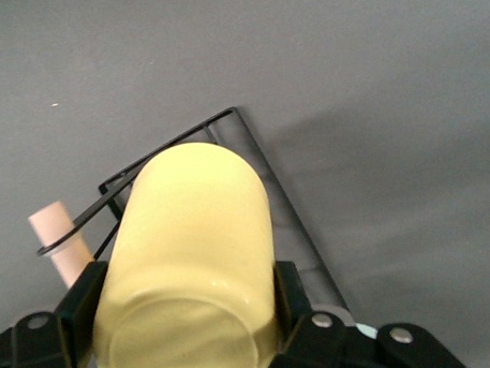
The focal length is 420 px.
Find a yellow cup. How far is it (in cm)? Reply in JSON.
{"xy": [183, 326], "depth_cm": 11.6}
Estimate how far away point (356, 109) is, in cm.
31.1
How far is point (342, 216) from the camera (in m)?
0.328
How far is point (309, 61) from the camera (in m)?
0.309
